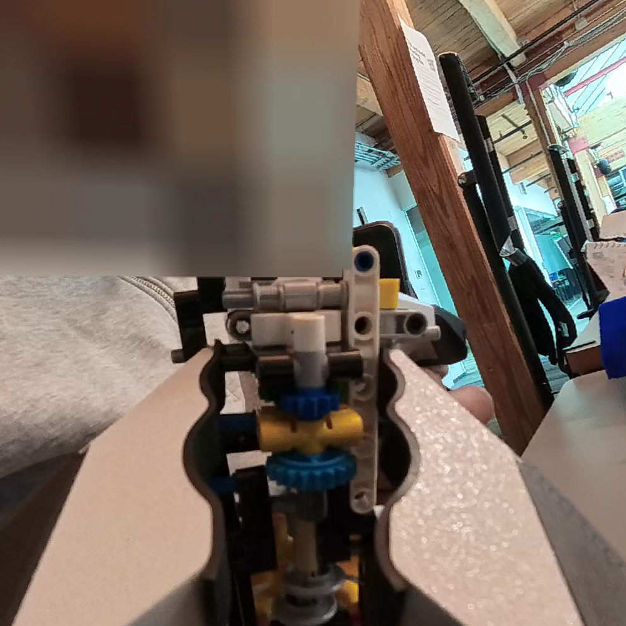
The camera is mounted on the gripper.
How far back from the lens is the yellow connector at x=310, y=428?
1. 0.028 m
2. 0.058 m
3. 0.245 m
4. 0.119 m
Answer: 4. 0.119 m
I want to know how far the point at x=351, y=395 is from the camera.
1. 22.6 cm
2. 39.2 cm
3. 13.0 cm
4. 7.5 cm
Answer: 3. 13.0 cm
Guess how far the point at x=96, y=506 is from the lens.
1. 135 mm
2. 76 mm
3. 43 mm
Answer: 2. 76 mm
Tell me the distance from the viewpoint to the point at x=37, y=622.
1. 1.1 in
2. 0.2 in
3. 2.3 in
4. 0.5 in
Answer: 3. 2.3 in
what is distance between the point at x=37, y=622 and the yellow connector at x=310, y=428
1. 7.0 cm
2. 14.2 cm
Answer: 1. 7.0 cm
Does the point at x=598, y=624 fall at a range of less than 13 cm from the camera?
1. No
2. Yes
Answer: 2. Yes
